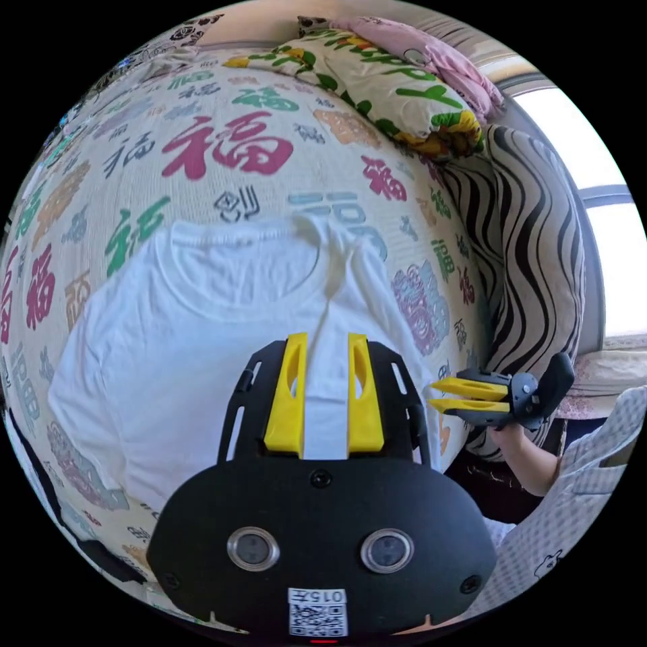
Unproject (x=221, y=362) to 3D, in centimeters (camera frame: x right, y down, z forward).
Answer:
(-11.2, 3.2, 18.0)

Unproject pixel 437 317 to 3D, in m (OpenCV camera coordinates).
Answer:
(0.230, -0.030, 0.356)

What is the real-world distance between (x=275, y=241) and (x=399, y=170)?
408 millimetres

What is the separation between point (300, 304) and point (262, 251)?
0.08 m

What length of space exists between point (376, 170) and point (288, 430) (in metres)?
0.47

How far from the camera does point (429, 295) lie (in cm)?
34.5

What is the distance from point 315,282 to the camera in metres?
0.23

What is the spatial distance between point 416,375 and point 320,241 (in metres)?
0.27

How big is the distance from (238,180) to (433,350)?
0.44m

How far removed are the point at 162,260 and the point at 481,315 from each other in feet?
2.54

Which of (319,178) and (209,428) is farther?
(319,178)

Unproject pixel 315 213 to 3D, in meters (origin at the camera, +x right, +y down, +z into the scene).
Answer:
(-0.017, -0.169, 0.241)

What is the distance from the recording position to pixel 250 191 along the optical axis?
199 millimetres

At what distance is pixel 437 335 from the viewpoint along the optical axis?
13.82 inches

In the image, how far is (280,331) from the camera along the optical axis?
0.21 m

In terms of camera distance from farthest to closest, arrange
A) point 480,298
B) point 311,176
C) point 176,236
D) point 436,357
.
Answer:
1. point 480,298
2. point 436,357
3. point 311,176
4. point 176,236

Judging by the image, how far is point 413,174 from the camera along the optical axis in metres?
0.38

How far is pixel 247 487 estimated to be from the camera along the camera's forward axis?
0.04 meters

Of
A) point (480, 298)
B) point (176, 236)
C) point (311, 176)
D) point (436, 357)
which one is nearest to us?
point (176, 236)

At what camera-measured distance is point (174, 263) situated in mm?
158

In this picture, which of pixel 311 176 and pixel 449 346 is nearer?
pixel 311 176

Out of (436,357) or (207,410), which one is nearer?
(207,410)

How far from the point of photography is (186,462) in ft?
0.49
